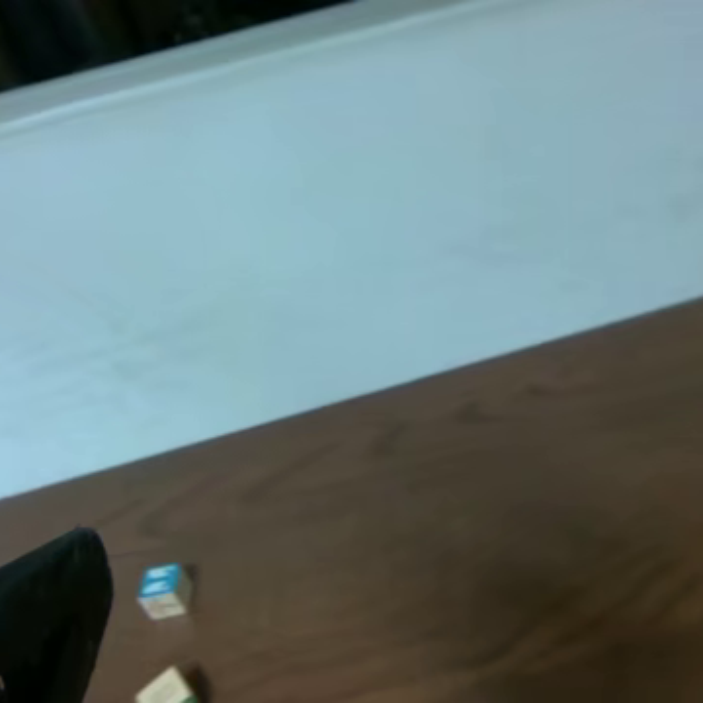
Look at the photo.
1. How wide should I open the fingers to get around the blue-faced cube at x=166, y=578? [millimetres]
39 millimeters.
